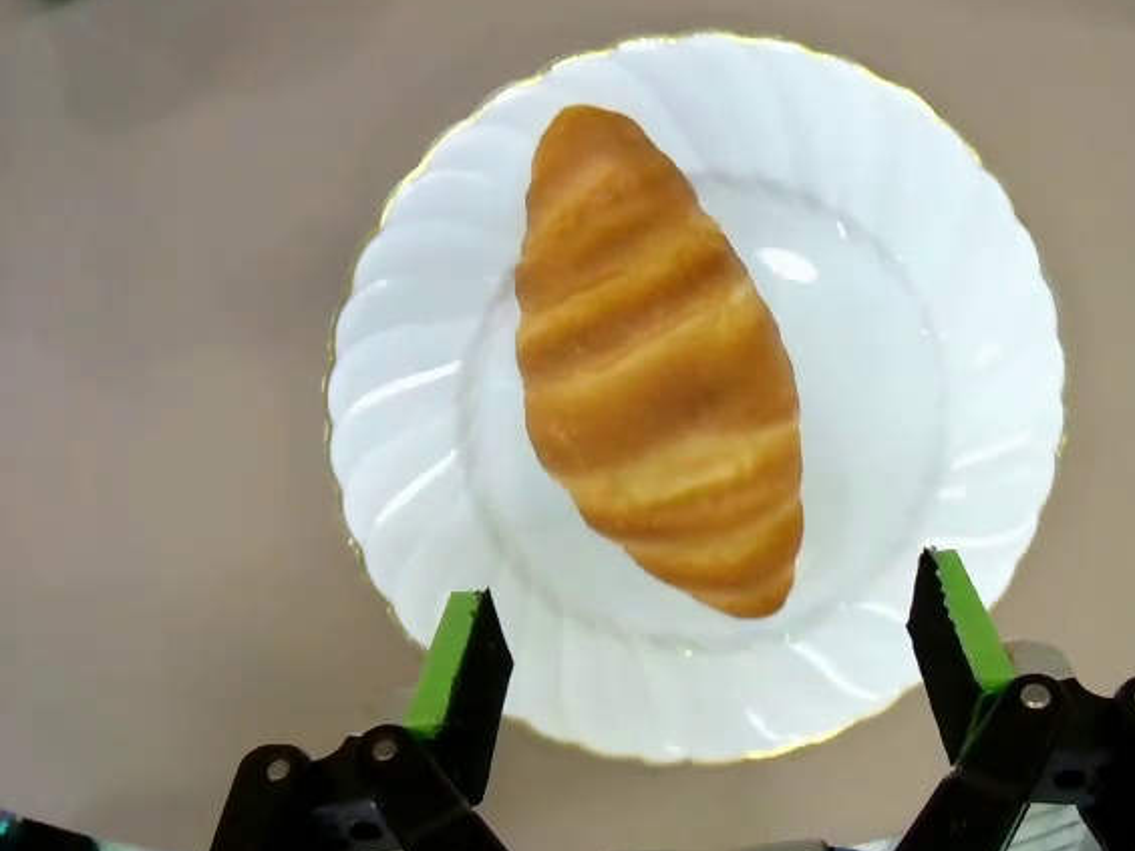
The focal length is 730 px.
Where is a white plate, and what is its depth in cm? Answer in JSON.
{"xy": [888, 254], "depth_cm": 20.0}
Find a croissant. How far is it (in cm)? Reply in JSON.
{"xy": [659, 385], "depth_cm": 16.6}
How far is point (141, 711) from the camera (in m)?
0.234
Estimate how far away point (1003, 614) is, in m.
0.240
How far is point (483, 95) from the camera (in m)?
0.196
